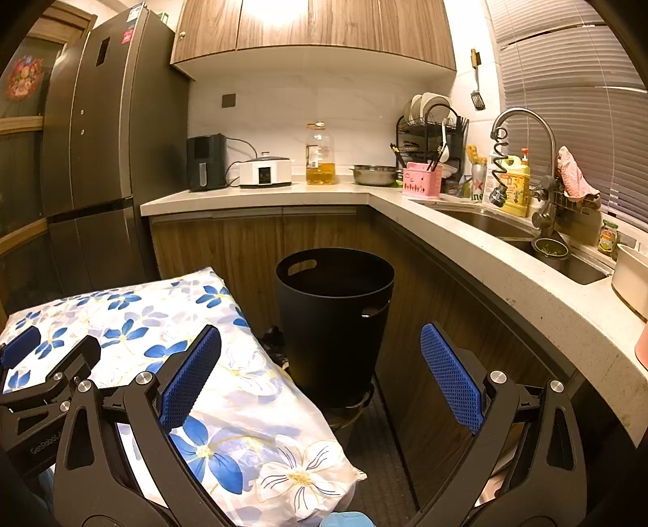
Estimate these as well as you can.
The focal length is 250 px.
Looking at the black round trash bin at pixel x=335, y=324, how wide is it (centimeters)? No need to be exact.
19 cm
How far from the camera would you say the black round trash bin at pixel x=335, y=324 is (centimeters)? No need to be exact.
37 cm
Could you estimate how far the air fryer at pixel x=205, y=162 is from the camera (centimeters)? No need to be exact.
110 cm
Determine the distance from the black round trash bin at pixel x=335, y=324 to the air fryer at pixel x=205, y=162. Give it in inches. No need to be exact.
44 in
